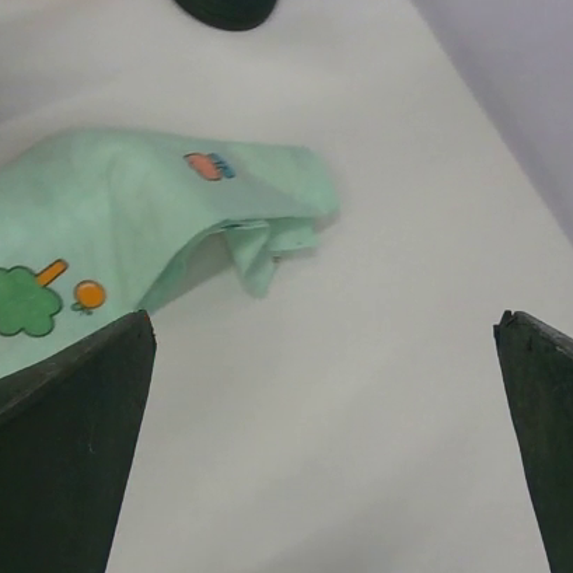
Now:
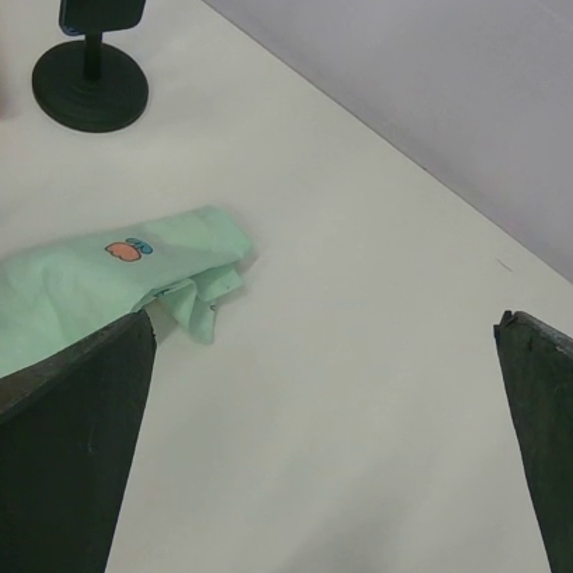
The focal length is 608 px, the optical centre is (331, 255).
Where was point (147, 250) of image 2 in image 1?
[229, 173]
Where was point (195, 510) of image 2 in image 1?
[190, 475]
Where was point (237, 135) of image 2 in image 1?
[355, 81]
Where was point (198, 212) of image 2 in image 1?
[292, 150]
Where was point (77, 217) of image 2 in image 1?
[162, 111]
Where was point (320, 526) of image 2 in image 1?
[315, 535]
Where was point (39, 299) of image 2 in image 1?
[97, 187]
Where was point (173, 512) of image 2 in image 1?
[166, 468]
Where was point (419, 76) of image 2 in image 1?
out of view
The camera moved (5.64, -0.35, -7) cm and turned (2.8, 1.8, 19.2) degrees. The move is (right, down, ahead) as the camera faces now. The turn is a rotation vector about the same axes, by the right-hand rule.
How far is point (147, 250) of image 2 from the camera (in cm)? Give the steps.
Same point in image 1: (229, 173)
Lens distortion: small
Without the rotation = (229, 173) rotated by (-2.8, -1.8, -19.2) degrees = (194, 243)
Shift in x = 194 − 147 = 47 px
Pixels from centre = 194 − 331 = -137 px
Depth = (focal length × move right − pixels from centre × move ahead) ÷ shift = (608 × 5.64 − (-137) × (-7)) ÷ 47 = (3429.12 − 959) ÷ 47 = 2470.12 ÷ 47 = 52.6 cm
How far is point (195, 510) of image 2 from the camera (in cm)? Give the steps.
Same point in image 1: (190, 475)
Lens distortion: small
Without the rotation = (190, 475) rotated by (-2.8, -1.8, -19.2) degrees = (255, 549)
Shift in x = 255 − 195 = 60 px
Pixels from centre = 255 − 331 = -76 px
Depth = (focal length × move right − pixels from centre × move ahead) ÷ shift = (608 × 5.64 − (-76) × (-7)) ÷ 60 = (3429.12 − 532) ÷ 60 = 2897.12 ÷ 60 = 48.3 cm
